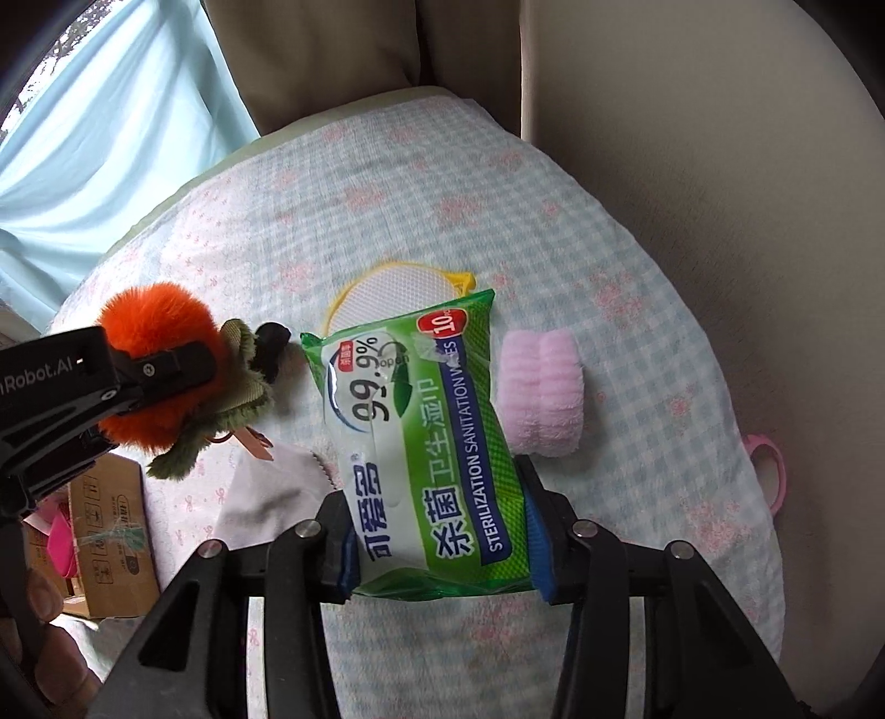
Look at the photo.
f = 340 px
Measured across, the green wipes pack comes to 4.6 cm.
The straight-line distance between the pink plush roll at x=539, y=405 and the green wipes pack at x=425, y=465 is 11.3 cm.
When the pink plush roll and the green wipes pack are compared by distance to the camera, the closer is the green wipes pack.
